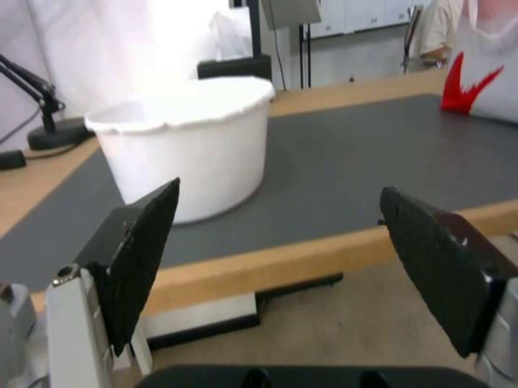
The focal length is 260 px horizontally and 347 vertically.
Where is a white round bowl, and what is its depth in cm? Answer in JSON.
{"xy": [189, 146], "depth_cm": 26.3}
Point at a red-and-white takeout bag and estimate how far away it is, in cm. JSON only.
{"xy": [481, 80], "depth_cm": 44.5}
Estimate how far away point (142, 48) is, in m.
0.764
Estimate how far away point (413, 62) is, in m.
2.099
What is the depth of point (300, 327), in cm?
119.4
